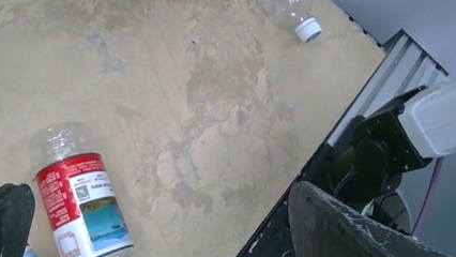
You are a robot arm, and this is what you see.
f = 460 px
Looking down from my wrist, is the bottle at column 97, row 255 off to my left? Yes or no? -> Yes.
Report the depth value at the bottle at column 97, row 255. Give it in inches. Digits only. -> 15.0
